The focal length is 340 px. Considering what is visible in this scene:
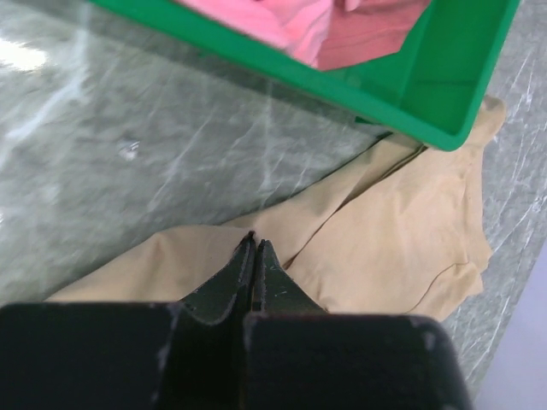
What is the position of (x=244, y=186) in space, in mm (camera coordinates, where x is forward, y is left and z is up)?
(234, 19, 14)

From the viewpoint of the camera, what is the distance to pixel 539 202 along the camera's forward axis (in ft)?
1.509

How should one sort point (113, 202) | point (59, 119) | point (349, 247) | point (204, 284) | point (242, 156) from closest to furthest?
point (204, 284)
point (59, 119)
point (113, 202)
point (242, 156)
point (349, 247)

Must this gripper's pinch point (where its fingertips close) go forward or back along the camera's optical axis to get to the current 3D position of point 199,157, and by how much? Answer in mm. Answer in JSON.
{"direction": "forward", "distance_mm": 63}

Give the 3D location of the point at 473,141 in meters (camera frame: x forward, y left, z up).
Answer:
(0.301, -0.182, 0.060)

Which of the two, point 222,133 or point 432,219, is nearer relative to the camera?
point 222,133

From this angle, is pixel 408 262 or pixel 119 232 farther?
pixel 408 262

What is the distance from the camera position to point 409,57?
0.267 m

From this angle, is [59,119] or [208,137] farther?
[208,137]

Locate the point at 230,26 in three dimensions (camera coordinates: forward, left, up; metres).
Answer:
(0.137, 0.017, 0.075)

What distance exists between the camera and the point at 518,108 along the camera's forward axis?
0.367 m

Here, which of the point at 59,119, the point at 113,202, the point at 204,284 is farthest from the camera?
the point at 113,202

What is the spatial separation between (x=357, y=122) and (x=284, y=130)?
64mm

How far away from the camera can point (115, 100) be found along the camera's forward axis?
181 mm

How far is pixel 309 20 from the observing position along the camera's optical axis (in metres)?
0.195

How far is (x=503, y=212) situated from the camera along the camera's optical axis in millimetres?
422

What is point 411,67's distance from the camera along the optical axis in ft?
0.884

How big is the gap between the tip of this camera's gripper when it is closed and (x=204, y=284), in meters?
0.058

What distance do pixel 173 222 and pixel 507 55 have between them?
0.357 m

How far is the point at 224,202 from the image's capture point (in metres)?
0.230

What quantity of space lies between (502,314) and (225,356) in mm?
611

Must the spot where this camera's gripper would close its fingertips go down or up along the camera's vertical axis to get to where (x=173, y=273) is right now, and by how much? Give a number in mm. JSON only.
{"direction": "down", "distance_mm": 22}

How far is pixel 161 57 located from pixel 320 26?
0.096 meters

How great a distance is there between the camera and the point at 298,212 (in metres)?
0.250

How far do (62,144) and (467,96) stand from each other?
0.258 metres

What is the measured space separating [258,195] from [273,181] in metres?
0.015

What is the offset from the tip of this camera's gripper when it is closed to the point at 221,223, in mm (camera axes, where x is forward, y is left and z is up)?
(85, 29, 6)
